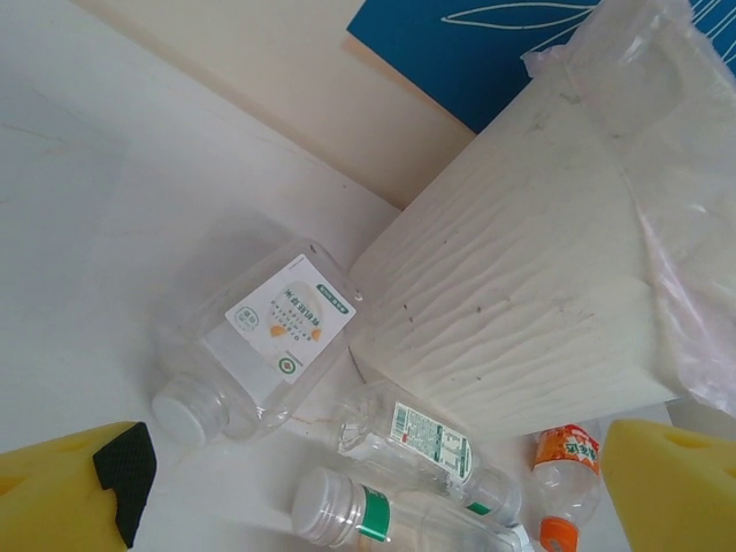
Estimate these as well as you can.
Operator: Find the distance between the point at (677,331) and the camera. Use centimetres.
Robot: Roughly 23.1 centimetres.
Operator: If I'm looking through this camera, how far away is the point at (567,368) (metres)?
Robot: Roughly 0.283 metres.
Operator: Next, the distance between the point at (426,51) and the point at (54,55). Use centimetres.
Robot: Roughly 30.7 centimetres.
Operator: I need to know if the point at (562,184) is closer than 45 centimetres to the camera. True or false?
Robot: True.
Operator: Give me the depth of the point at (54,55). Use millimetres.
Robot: Roughly 351 millimetres.
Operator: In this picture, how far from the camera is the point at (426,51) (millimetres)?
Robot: Roughly 413 millimetres.
